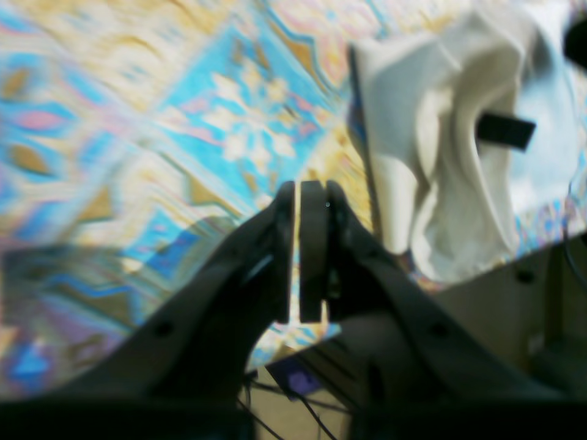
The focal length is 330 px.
The surface at (430,165) and the surface at (527,221): which is further from the camera?
(A) the surface at (430,165) (B) the surface at (527,221)
Answer: B
In this image, is the surface at (259,122) over 100mm away from the camera?
(A) Yes (B) No
Answer: A
Which is nearer in depth, the surface at (301,112) or the surface at (60,338)?
(A) the surface at (301,112) (B) the surface at (60,338)
Answer: B
Estimate the distance between the camera and the surface at (273,48).
(A) 107mm (B) 203mm
Answer: B
